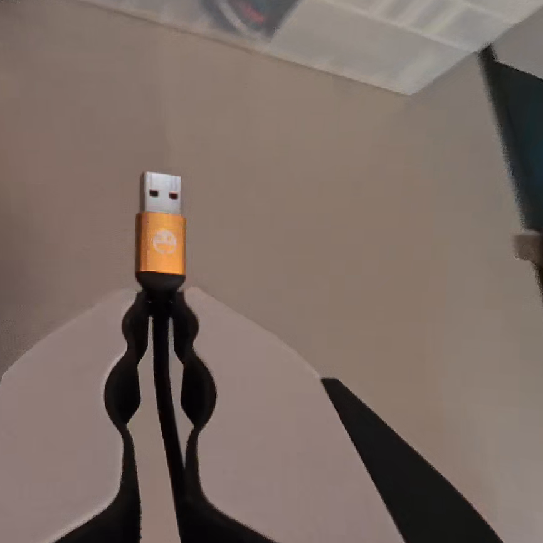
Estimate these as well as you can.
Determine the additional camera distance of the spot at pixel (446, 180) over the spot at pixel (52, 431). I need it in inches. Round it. 13in.
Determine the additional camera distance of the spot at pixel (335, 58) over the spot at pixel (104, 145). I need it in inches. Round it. 4in.
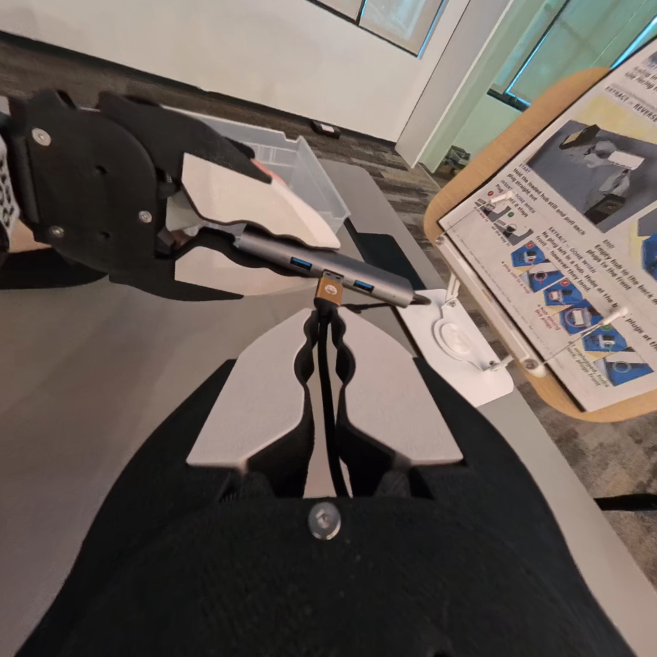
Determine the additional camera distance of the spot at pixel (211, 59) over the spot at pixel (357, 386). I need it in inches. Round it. 78in.
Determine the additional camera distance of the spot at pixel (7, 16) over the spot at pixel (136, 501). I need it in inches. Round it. 61in.
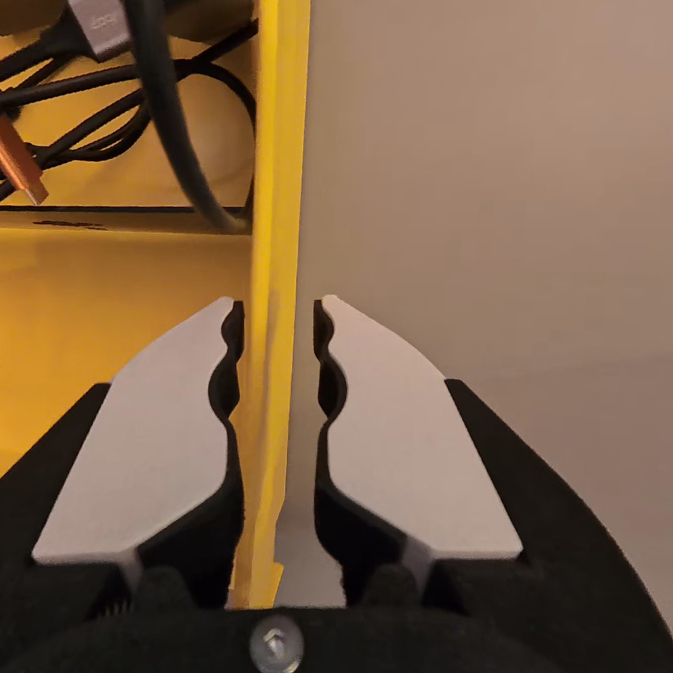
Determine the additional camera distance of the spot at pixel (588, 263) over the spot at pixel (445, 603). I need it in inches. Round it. 5in.
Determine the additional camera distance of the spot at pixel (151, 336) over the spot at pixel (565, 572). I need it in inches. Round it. 6in.
